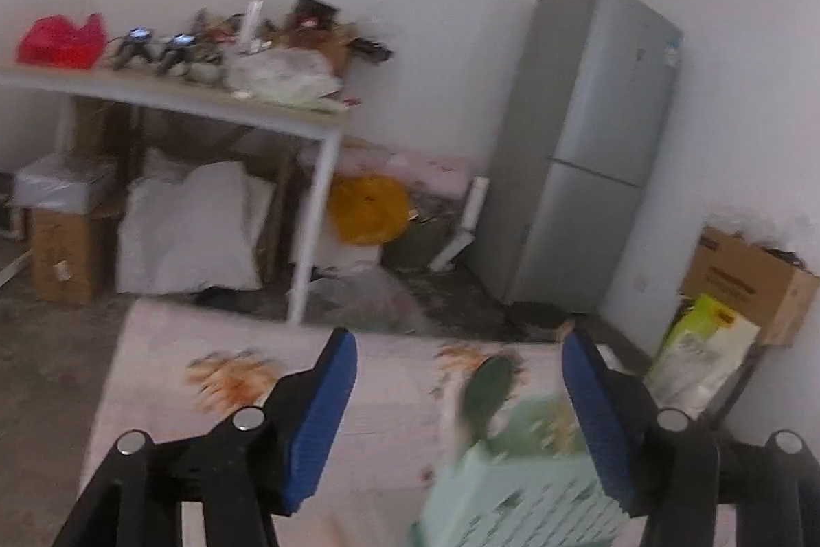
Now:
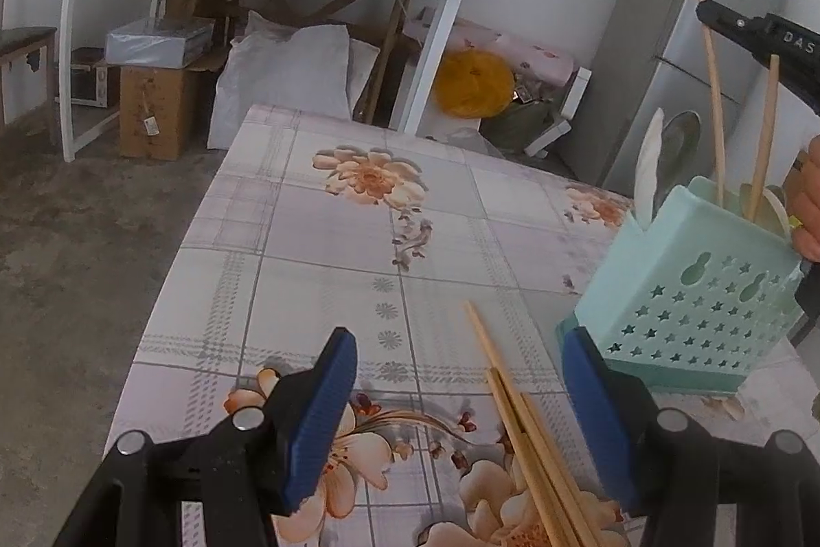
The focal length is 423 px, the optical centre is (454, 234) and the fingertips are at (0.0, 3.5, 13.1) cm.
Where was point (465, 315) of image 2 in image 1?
[323, 530]
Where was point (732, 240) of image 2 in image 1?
[543, 475]
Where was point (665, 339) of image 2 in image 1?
[504, 541]
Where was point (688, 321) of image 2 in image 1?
[523, 527]
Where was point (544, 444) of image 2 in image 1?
out of view
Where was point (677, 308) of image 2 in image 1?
[505, 523]
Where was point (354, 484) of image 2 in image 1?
out of view
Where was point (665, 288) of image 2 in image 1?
[484, 517]
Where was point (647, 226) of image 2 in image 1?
[456, 476]
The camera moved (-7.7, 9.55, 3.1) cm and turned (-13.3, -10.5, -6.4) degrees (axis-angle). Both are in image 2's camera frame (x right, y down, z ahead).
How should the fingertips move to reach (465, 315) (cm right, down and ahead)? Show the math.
Same point in image 1: (323, 530)
Lens distortion: too large to triangulate
Depth ≈ 28.3 cm
Right of the camera = (x − centre x) × depth / focal length = (465 − 454) × 28.3 / 423 = 0.7 cm
Down from the camera = (y − centre y) × depth / focal length = (315 − 234) × 28.3 / 423 = 5.4 cm
Offset = (right, down, depth) − fingertips = (0.7, 5.4, 28.3) − (0.0, 3.5, 13.1) = (0.7, 1.9, 15.2) cm
Between the fingers? no
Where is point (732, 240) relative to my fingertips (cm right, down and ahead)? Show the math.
Same point in image 1: (543, 475)
Lens distortion: too large to triangulate
Depth ≈ 20.3 cm
Right of the camera ≈ 15.8 cm
Down from the camera ≈ 0.3 cm
Offset = (right, down, depth) − fingertips = (15.8, 0.3, 20.3) − (0.0, 3.5, 13.1) = (15.8, -3.2, 7.2) cm
Between the fingers? no
